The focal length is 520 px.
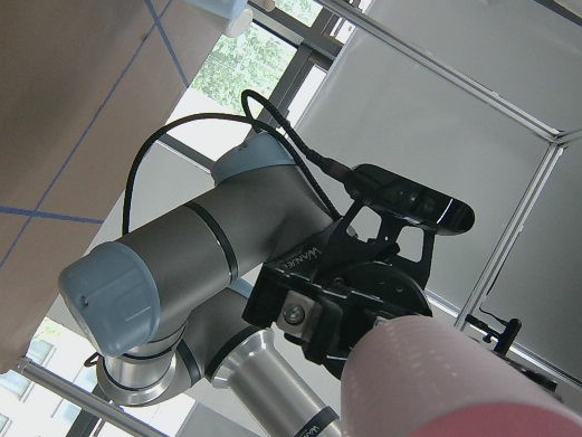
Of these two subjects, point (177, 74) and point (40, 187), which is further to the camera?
point (177, 74)

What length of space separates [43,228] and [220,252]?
671 millimetres

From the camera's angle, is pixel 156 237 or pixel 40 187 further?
pixel 40 187

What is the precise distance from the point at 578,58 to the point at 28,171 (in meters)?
2.82

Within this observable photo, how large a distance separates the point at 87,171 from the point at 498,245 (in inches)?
39.62

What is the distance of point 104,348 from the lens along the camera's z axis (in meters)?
0.40

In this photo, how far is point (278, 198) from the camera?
45.9 centimetres

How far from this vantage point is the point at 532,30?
2699 millimetres

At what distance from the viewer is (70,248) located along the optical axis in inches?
46.38

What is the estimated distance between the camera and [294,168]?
494mm

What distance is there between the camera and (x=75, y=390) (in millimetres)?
1256

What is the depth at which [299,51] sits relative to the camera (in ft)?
9.05

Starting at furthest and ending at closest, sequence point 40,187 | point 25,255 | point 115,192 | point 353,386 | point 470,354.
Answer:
1. point 115,192
2. point 25,255
3. point 40,187
4. point 353,386
5. point 470,354

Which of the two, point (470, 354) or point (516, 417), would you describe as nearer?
point (516, 417)

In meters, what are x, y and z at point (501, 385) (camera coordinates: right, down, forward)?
(0.055, 0.044, 0.134)

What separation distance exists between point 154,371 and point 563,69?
284.2 centimetres

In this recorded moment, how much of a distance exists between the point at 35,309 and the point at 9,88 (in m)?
0.69

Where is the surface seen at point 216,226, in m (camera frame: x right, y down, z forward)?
(-0.061, 0.006, 0.430)

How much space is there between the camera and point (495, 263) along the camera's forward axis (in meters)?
1.33

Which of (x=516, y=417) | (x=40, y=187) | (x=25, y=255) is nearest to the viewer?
(x=516, y=417)

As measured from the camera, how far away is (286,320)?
251mm

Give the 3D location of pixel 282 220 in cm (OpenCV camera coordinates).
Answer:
(-0.8, 0.2, 45.7)

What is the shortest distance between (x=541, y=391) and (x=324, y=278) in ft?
0.70
